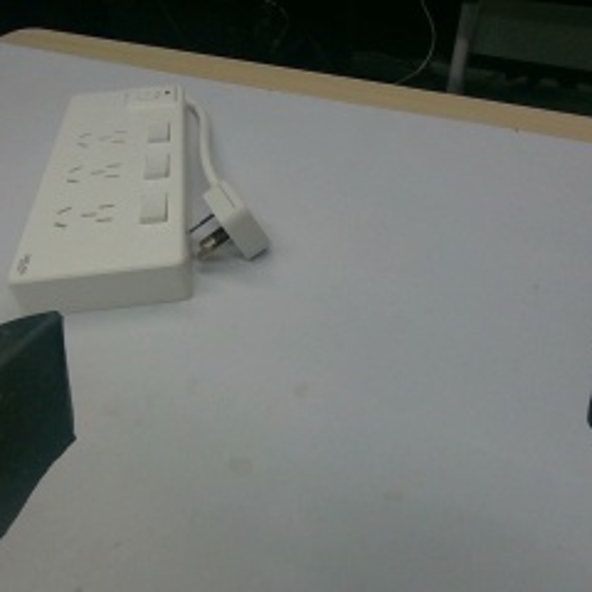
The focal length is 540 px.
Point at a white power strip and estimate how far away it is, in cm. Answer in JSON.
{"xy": [102, 257], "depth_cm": 26.4}
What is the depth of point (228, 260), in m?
0.297
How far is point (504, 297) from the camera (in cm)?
26.8
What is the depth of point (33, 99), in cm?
46.4
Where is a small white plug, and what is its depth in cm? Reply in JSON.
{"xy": [240, 230], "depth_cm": 27.8}
